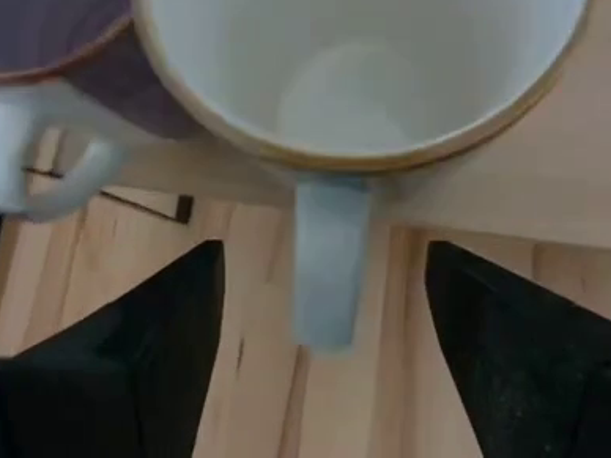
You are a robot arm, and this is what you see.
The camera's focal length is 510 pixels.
**Question:** Tell me the gap between the fingertips and the mug near (10, 0).
**Answer:** 12.7 cm

